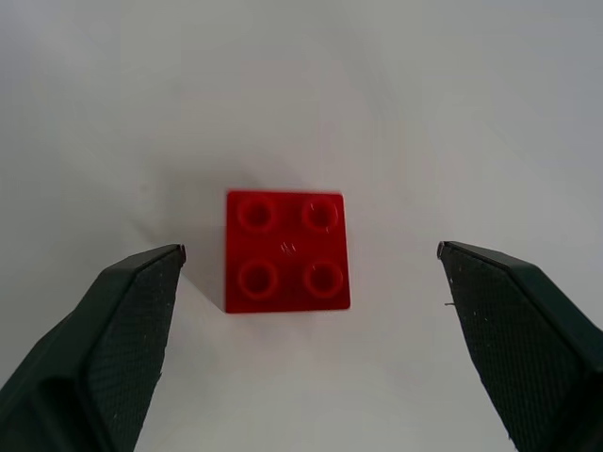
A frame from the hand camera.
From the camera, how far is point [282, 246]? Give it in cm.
9.9 centimetres.
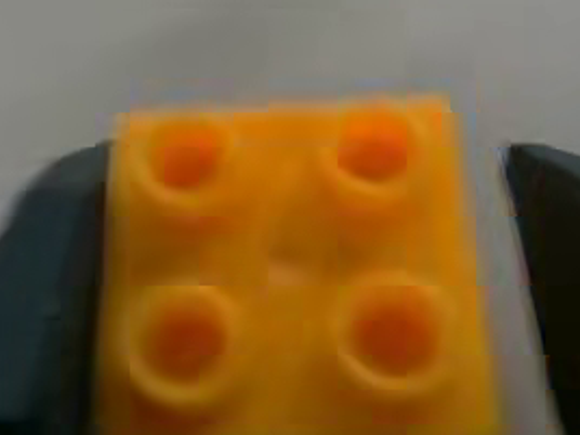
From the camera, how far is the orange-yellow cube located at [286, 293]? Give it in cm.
8.1 centimetres.
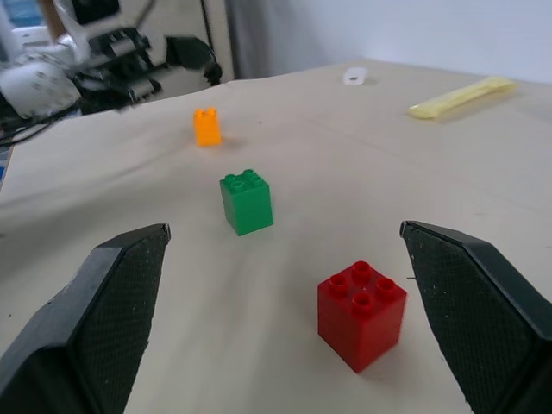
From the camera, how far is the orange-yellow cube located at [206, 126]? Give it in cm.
43.5 centimetres.
